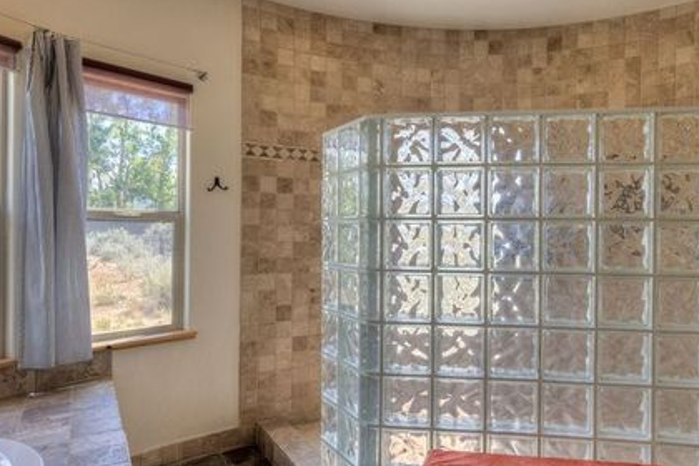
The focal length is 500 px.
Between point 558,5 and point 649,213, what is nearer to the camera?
point 649,213

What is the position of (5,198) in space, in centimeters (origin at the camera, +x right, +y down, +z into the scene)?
(-138, -12, 210)

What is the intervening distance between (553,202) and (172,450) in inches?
83.1

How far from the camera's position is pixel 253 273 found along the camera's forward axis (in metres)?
2.74

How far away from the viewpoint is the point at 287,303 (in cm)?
281

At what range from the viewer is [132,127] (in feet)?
8.20

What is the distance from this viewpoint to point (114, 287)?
2.41 meters

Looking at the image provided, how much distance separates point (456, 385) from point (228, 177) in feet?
5.42

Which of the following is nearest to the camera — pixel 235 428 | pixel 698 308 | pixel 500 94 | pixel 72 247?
pixel 698 308

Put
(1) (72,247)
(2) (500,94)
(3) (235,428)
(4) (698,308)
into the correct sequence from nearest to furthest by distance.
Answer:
(4) (698,308)
(1) (72,247)
(3) (235,428)
(2) (500,94)

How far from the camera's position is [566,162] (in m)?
1.64

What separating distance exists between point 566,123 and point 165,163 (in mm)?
1843

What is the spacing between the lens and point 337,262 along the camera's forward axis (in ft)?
6.41

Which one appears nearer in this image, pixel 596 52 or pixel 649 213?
pixel 649 213

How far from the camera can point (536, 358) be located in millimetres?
1609

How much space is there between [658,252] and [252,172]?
1.95 metres

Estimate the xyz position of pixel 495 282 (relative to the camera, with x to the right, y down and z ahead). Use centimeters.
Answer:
(48, 17, 165)

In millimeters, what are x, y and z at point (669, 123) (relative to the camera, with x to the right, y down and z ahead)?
(1004, -325, 1623)

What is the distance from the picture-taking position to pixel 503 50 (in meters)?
3.15

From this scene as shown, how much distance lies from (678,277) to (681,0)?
1.84m

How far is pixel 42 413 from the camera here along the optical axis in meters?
1.82

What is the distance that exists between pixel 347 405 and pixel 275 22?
209 cm
